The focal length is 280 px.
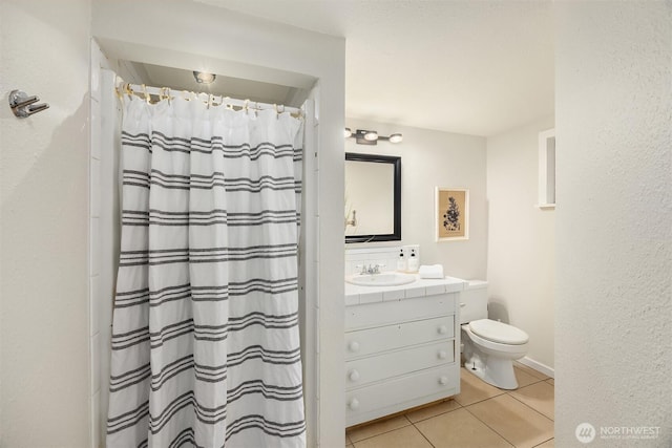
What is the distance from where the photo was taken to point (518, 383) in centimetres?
240

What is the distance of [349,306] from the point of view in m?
1.77

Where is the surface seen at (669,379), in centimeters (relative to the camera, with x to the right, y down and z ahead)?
(84, 39, 70)

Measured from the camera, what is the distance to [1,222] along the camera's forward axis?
61cm

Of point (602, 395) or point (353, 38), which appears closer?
point (602, 395)

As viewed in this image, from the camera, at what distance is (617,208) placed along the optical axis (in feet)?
2.68

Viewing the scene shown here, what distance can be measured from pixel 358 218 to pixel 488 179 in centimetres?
166

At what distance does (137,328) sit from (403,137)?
2.49 metres

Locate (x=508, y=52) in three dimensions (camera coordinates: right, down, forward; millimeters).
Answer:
(937, -928, 1511)

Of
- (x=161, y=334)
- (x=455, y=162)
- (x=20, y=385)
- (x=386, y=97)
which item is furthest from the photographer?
(x=455, y=162)

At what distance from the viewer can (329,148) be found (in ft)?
4.39

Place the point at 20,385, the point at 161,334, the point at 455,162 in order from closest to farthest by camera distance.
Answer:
the point at 20,385 → the point at 161,334 → the point at 455,162

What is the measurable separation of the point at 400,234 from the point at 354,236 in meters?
0.49

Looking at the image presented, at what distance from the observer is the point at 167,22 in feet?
3.63

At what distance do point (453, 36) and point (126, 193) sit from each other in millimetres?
1631

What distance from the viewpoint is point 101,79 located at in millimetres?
1071

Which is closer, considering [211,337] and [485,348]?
[211,337]

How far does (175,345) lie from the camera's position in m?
1.18

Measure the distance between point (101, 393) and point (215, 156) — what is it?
102 centimetres

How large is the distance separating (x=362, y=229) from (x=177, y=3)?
1867 millimetres

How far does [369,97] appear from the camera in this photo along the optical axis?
81.6 inches

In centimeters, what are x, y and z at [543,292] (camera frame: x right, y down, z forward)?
(188, 62, 253)

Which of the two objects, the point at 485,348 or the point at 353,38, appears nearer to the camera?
the point at 353,38
